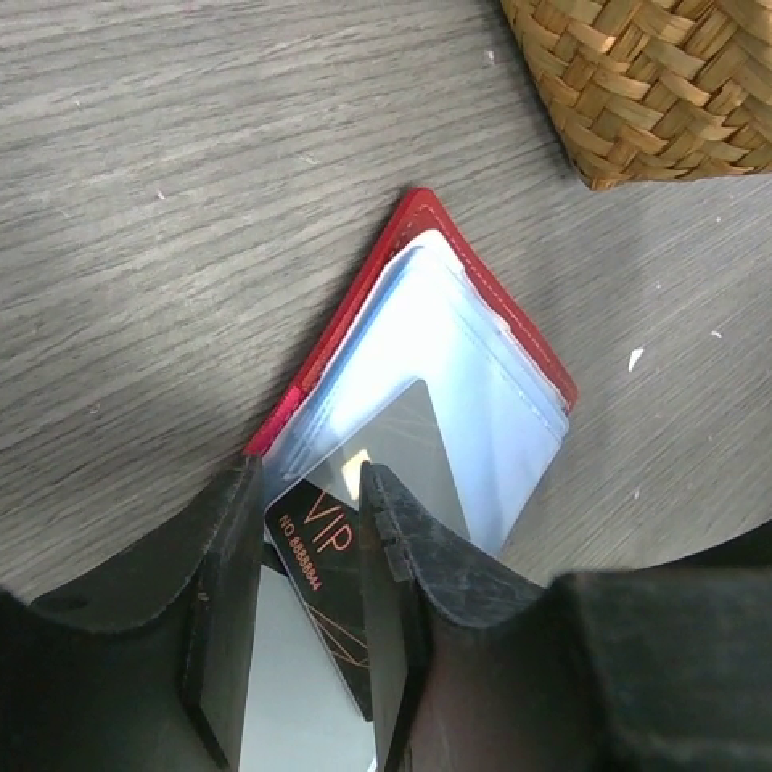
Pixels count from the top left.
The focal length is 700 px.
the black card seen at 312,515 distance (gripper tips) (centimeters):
1.8
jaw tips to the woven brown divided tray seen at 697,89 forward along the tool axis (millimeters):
65
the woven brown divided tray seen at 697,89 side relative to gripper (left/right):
right
